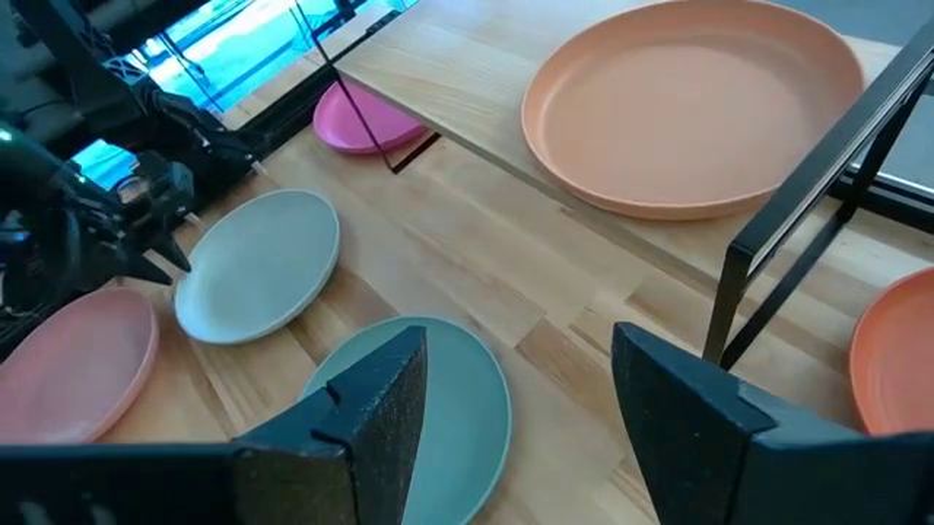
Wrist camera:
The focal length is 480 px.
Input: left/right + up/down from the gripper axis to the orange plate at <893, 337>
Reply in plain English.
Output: Aligning the claw with the orange plate at <893, 337> in the tool frame takes 27.1 centimetres to the right and 10.2 centimetres down.
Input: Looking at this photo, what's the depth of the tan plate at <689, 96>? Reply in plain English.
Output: As far as I can tell, the tan plate at <689, 96> is 30.0 centimetres from the camera.
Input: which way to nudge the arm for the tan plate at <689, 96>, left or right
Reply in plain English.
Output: Compared with the jaws, the tan plate at <689, 96> is off to the right.
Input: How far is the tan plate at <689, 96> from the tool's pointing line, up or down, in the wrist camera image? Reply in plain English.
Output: In the tool frame, the up-or-down offset from the tool line to the tan plate at <689, 96> is 5.0 centimetres up.
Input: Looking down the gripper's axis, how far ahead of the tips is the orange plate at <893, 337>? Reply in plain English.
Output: In the gripper's forward direction, the gap from the tips to the orange plate at <893, 337> measures 18.4 centimetres.
